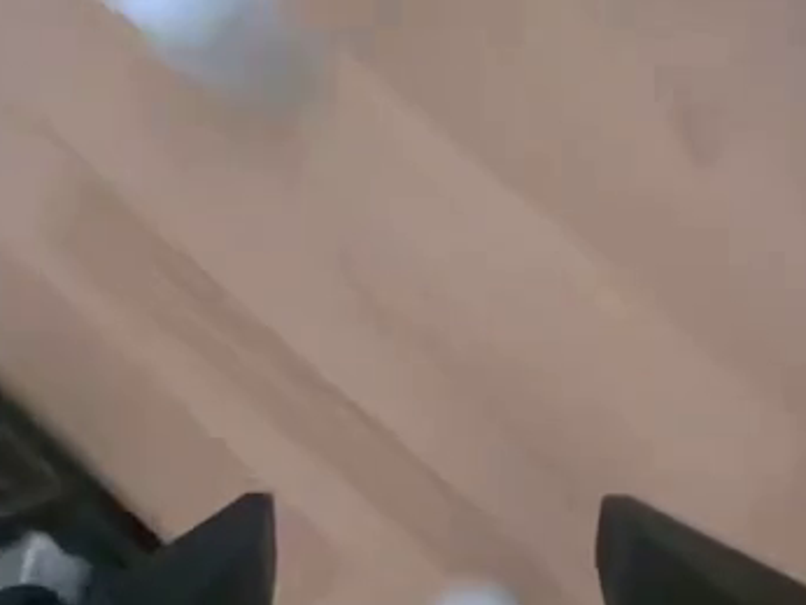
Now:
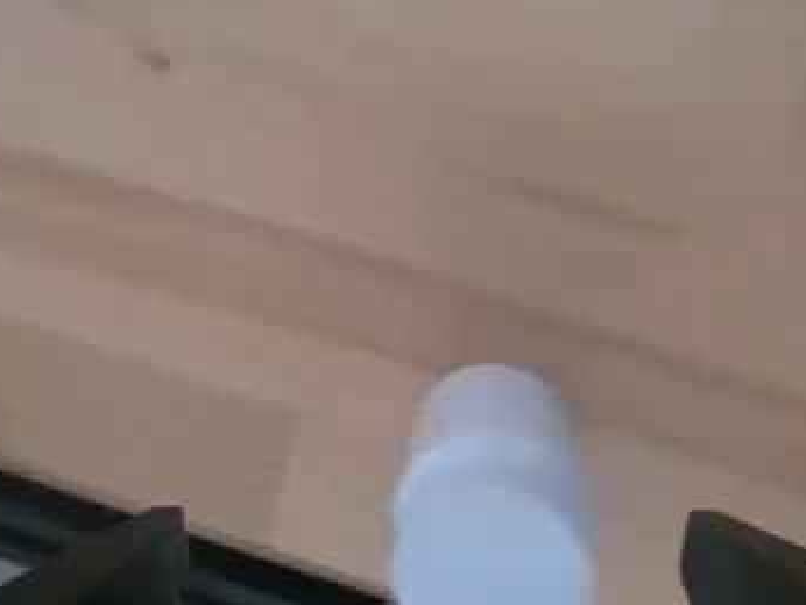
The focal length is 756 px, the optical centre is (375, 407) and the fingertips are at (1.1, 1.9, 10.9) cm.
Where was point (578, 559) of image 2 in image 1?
out of view
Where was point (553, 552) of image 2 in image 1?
out of view
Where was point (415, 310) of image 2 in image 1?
[453, 525]
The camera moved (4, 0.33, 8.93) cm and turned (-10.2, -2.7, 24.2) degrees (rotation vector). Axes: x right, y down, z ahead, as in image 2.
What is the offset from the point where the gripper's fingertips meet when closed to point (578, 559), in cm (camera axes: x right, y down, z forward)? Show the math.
Same point in image 1: out of view, so can't triangulate
Depth ≈ 12.9 cm
Right of the camera = (x - centre x) * depth / focal length = (578 - 375) * 12.9 / 756 = 3.5 cm
Down from the camera = (y - centre y) * depth / focal length = (559 - 407) * 12.9 / 756 = 2.6 cm
From the fingertips = (right, down, depth) - fingertips = (3.5, 2.6, 12.9) - (1.1, 1.9, 10.9) = (2.4, 0.7, 2.0) cm
Between the fingers? no
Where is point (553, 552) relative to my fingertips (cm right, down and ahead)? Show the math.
Same point in image 1: out of view, so can't triangulate
Depth ≈ 12.9 cm
Right of the camera = (x - centre x) * depth / focal length = (553 - 375) * 12.9 / 756 = 3.0 cm
Down from the camera = (y - centre y) * depth / focal length = (552 - 407) * 12.9 / 756 = 2.5 cm
From the fingertips = (right, down, depth) - fingertips = (3.0, 2.5, 12.9) - (1.1, 1.9, 10.9) = (1.9, 0.6, 2.0) cm
Between the fingers? no
